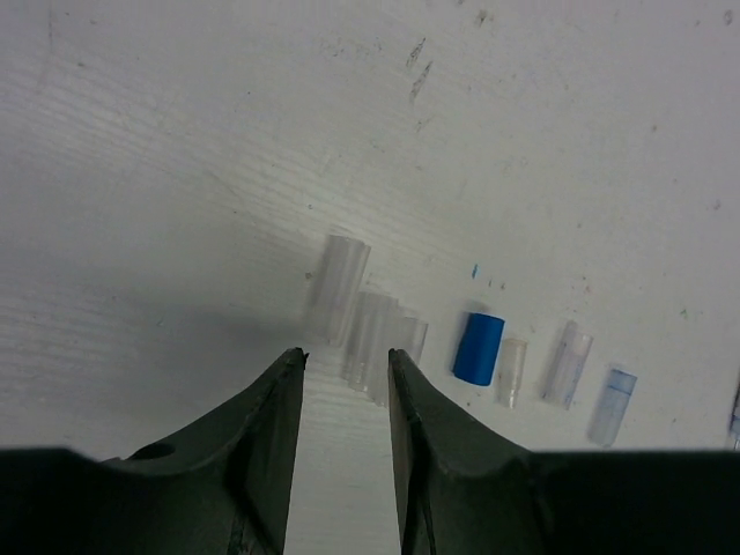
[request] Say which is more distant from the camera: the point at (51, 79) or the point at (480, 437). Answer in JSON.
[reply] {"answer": "point at (51, 79)"}
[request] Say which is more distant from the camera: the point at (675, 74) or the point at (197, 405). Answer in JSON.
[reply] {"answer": "point at (675, 74)"}
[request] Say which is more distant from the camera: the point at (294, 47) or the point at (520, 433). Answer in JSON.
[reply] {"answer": "point at (520, 433)"}
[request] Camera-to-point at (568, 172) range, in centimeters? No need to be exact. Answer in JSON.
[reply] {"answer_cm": 22}
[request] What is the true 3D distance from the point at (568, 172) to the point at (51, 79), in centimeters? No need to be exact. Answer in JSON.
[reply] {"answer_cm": 21}
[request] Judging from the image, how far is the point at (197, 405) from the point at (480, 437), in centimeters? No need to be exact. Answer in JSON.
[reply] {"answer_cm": 12}
